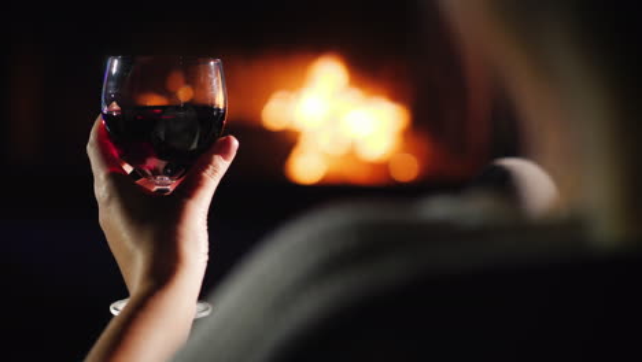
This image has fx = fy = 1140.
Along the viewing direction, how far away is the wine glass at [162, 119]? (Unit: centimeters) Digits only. 76.6
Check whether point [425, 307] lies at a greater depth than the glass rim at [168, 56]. no
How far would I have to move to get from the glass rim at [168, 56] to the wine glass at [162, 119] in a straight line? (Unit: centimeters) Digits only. 4.3
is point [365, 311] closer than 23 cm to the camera no
